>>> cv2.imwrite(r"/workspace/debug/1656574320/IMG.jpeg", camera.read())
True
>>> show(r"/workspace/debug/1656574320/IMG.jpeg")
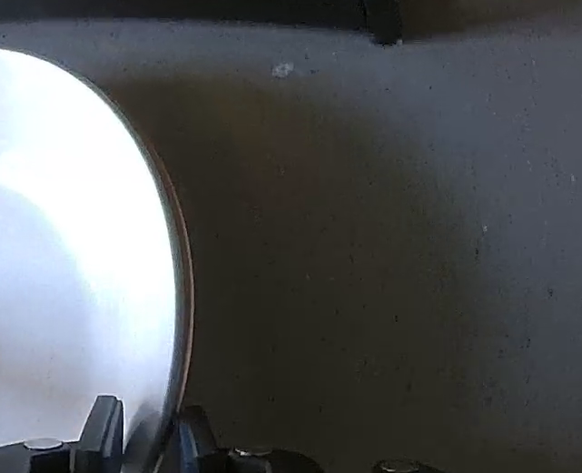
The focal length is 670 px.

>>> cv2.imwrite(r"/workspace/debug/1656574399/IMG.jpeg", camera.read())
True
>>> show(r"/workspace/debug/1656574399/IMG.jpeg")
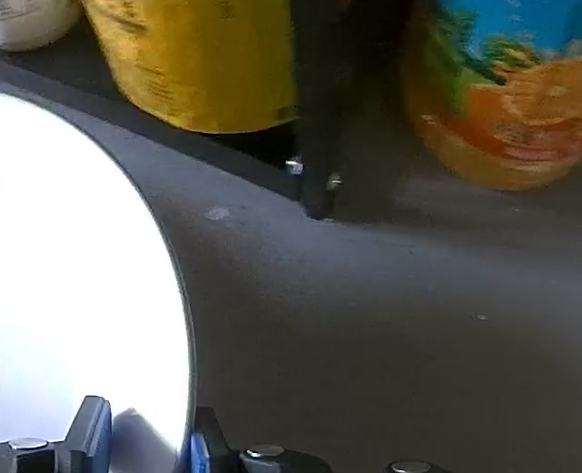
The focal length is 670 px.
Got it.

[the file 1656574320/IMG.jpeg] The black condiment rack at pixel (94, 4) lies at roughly 24.2 cm from the camera.
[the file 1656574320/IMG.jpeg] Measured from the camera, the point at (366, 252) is 20.3 cm away.
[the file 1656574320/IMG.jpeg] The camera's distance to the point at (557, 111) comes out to 20.9 cm.
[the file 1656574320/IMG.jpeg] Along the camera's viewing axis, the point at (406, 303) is 19.6 cm out.
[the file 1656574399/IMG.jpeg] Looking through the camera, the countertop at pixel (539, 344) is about 23.6 cm away.
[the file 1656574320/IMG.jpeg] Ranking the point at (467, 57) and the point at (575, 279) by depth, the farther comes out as the point at (467, 57).
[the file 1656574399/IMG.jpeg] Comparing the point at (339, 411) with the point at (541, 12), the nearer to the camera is the point at (541, 12).
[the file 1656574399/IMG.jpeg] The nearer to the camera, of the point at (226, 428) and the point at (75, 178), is the point at (75, 178).
